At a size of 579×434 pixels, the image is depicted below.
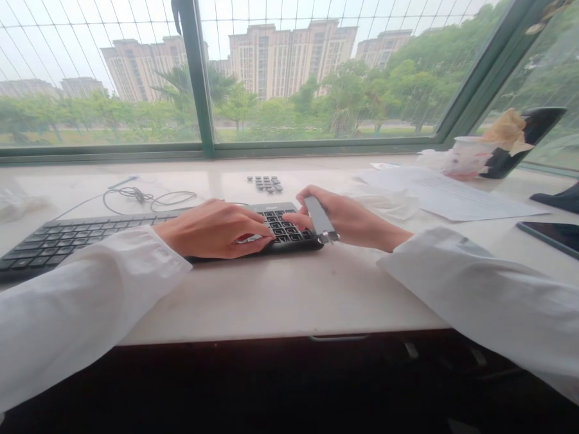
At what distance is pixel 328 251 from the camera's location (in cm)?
29.0

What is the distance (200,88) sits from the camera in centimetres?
53.4

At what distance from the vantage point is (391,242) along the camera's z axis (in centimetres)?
23.3

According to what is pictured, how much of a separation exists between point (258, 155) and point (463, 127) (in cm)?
78.7

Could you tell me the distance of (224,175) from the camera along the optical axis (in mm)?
558

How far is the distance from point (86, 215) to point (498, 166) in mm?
977

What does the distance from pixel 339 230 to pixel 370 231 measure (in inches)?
1.18

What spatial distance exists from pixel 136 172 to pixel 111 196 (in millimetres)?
189

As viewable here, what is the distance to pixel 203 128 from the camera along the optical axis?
0.614m

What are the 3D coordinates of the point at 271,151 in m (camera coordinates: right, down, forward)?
(-0.073, -0.345, 0.780)

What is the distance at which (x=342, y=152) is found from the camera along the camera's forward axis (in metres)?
0.889

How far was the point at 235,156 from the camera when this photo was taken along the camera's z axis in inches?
28.80

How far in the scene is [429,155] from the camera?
28.52 inches

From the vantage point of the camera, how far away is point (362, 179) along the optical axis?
57.9 centimetres

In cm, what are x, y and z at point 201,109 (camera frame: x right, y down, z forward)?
(-27.8, -45.4, 57.2)

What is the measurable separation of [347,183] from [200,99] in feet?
1.800

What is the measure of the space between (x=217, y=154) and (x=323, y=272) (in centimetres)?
68.3

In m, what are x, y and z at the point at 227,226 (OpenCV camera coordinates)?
(-0.066, 0.013, 0.201)
